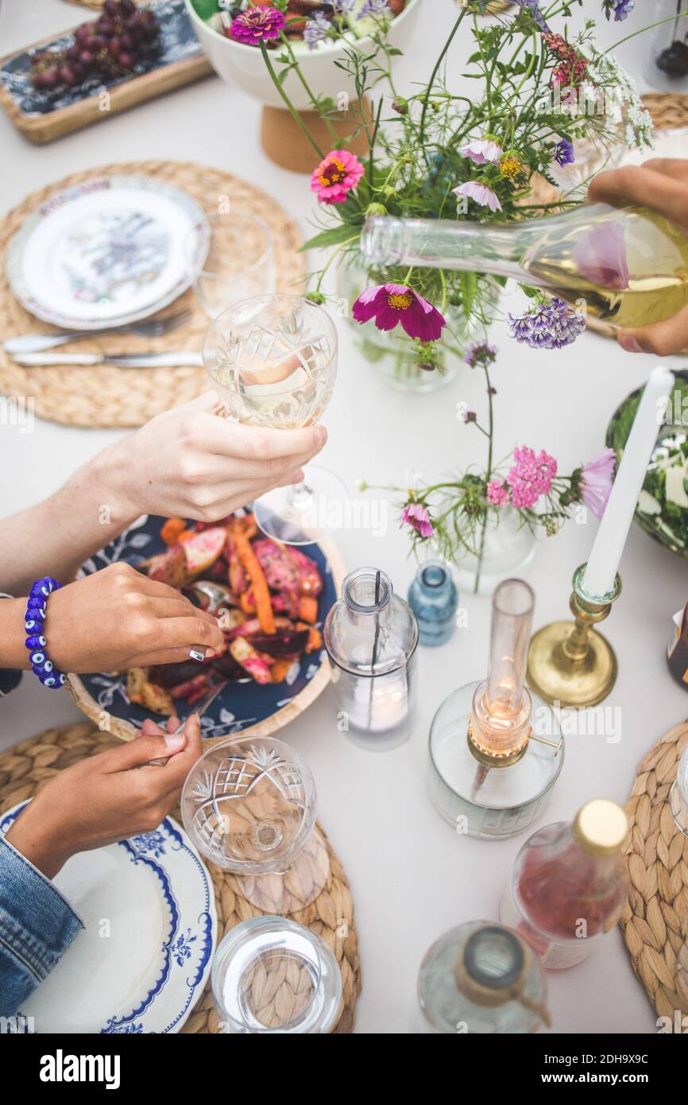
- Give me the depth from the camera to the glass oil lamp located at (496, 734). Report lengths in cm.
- about 92.0cm
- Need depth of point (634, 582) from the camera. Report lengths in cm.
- about 114.0cm
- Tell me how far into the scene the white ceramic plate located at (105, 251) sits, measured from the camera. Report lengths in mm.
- about 1315mm
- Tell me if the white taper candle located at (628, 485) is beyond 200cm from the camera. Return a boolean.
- false
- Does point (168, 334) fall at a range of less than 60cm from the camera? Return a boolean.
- false
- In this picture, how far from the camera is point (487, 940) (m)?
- about 0.814m
